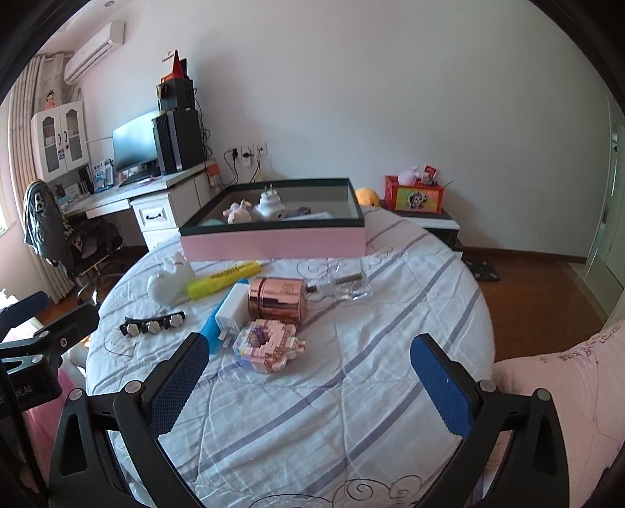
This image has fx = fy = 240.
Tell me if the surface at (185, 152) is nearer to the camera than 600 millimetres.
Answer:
No
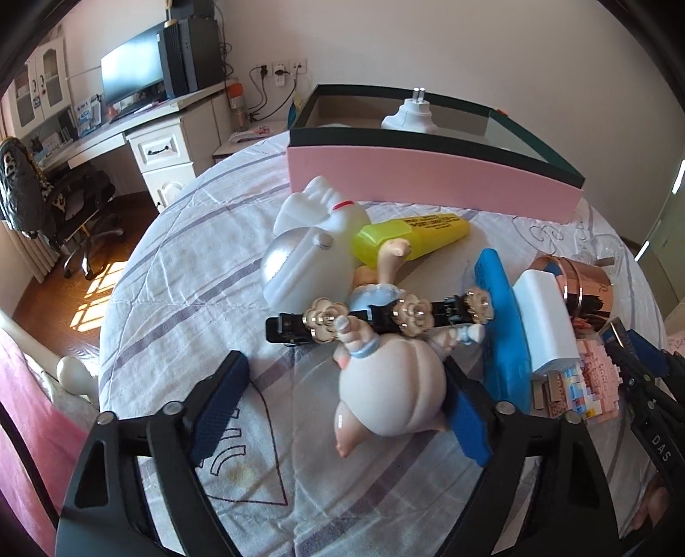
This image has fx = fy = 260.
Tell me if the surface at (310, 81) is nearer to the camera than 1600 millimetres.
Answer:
Yes
